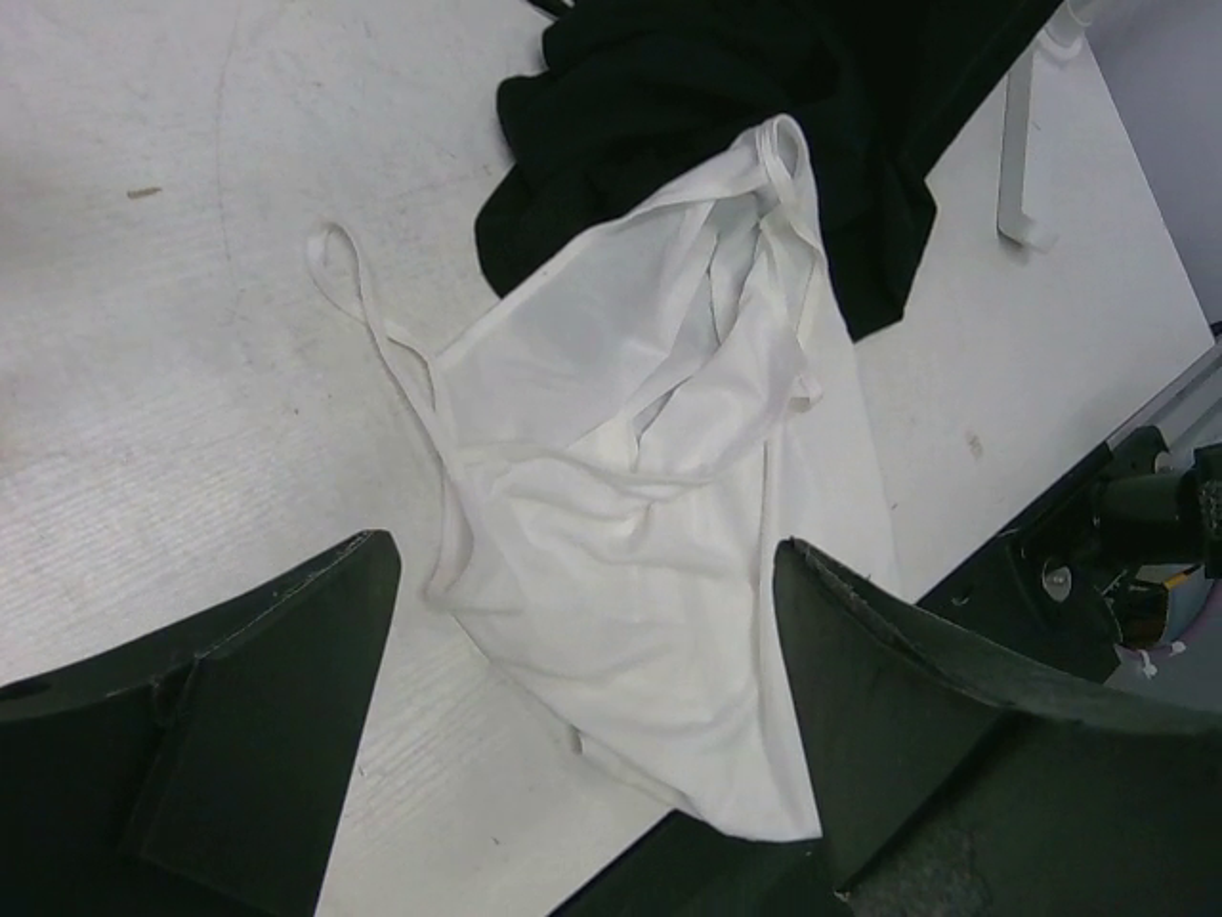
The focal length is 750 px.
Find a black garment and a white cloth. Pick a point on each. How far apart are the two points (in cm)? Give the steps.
Black garment: pixel (652, 85), depth ≈ 34.6 cm
White cloth: pixel (646, 419), depth ≈ 37.6 cm
Difference across the image ≈ 15.3 cm
Depth difference = 37.6 - 34.6 = 3.0 cm
Distance = √(difference across the image² + depth difference²) = √(15.3² + 3.0²) = 15.6 cm
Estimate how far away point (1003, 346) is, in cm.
51.1
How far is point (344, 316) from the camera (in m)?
0.321
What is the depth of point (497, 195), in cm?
35.6
